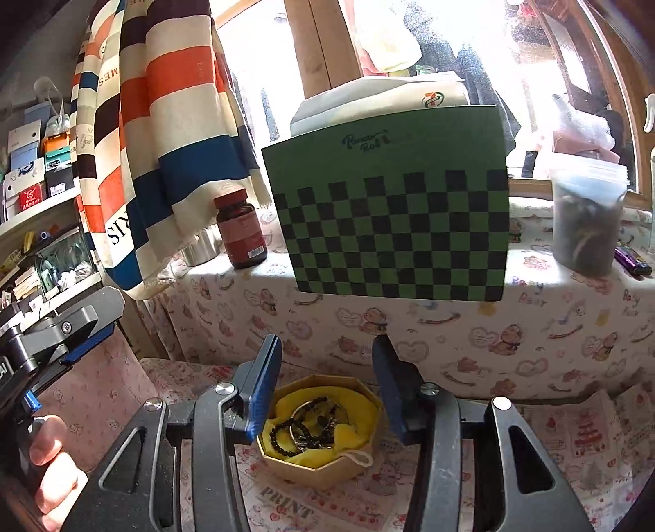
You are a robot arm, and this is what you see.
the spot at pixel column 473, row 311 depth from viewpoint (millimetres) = 186
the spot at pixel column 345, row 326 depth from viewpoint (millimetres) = 259
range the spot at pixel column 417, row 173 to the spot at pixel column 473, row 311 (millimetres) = 124
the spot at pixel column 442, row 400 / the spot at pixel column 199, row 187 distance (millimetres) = 330
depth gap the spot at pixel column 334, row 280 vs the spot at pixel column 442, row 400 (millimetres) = 140
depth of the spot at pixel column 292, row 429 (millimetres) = 216
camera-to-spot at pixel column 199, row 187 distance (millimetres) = 279
